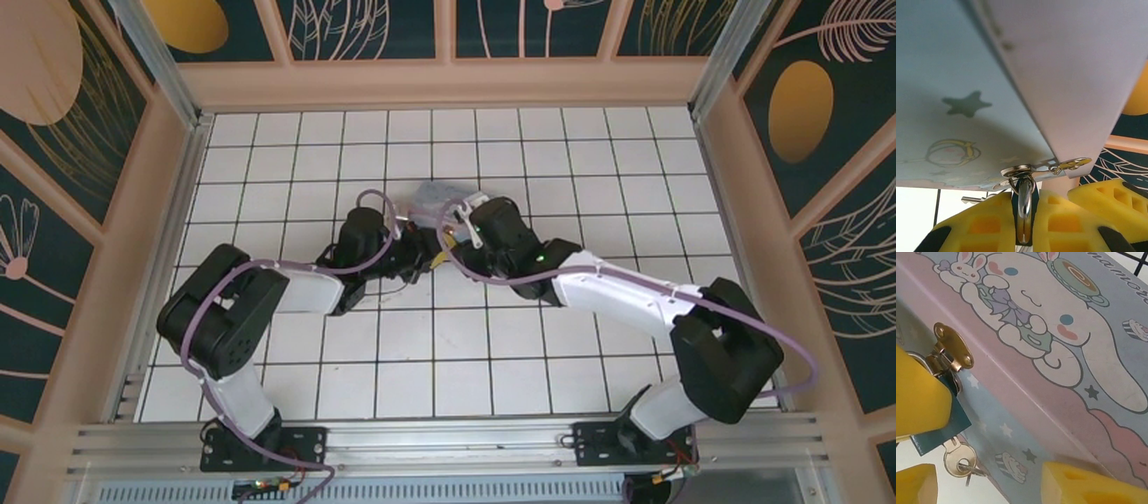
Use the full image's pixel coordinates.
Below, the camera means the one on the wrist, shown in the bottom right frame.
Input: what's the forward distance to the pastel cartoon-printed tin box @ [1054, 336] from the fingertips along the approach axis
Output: 0.038 m
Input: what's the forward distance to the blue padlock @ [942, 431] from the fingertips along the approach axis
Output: 0.023 m
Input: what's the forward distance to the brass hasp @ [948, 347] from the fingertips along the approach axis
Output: 0.038 m
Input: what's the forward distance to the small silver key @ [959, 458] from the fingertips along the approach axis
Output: 0.021 m
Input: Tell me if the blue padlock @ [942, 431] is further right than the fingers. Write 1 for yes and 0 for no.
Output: 0
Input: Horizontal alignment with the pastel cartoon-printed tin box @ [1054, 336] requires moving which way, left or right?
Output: right
